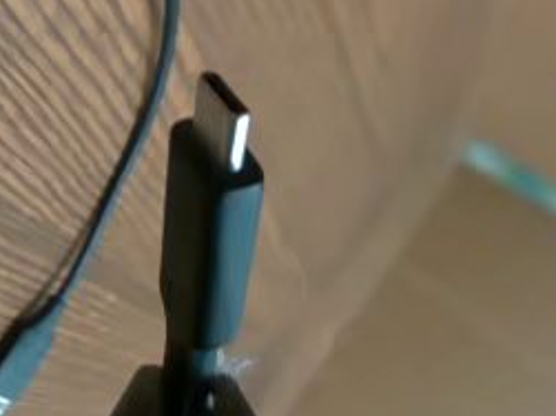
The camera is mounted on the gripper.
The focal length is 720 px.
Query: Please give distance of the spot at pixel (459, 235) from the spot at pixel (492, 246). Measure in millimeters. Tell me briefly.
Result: ~51 mm
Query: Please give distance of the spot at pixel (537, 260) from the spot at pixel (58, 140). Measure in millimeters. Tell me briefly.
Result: ~1069 mm
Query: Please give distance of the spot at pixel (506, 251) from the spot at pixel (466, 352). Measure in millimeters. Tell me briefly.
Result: ~170 mm
